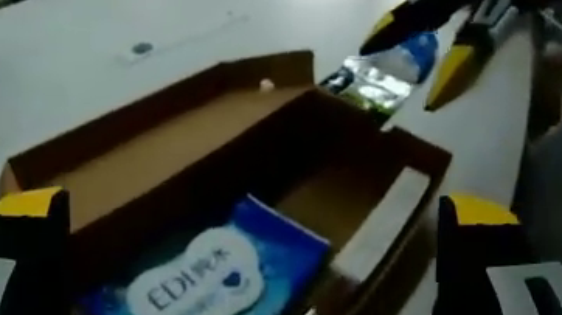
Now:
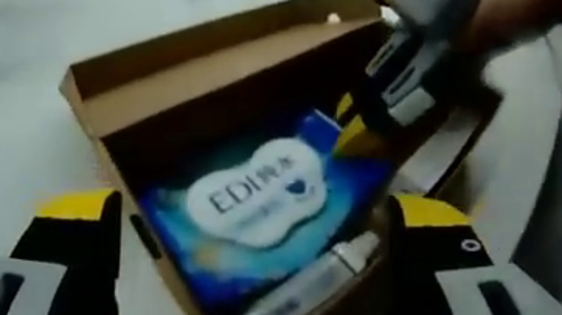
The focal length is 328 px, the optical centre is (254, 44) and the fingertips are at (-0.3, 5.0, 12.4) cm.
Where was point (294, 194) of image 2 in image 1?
[230, 287]
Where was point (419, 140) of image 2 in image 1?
[366, 210]
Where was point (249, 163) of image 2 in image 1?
[183, 257]
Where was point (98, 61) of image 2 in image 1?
[34, 153]
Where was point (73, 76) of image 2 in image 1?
[12, 171]
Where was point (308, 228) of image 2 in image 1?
out of view
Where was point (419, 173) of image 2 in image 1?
[352, 264]
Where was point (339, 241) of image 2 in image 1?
out of view
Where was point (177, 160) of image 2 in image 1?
[114, 260]
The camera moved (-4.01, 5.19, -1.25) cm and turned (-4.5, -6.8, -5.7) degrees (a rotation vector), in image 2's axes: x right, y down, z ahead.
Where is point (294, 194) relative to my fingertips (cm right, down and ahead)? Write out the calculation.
Match in image 1: (230, 287)
Lens distortion: too large to triangulate
Depth by eye: about 22.1 cm
Right of the camera: about 2.9 cm
Down from the camera: about 11.0 cm
Offset = (right, down, depth) - fingertips = (2.9, 11.0, 22.1) - (-0.3, 5.0, 12.4) = (3.2, 6.0, 9.7) cm
Is that point where the fingertips would close? no
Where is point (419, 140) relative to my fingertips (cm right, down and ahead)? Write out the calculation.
Match in image 1: (366, 210)
Lens distortion: too large to triangulate
Depth by eye: about 24.2 cm
Right of the camera: about 13.8 cm
Down from the camera: about 8.1 cm
Offset = (right, down, depth) - fingertips = (13.8, 8.1, 24.2) - (-0.3, 5.0, 12.4) = (14.1, 3.1, 11.8) cm
Is that point where the fingertips would close? no
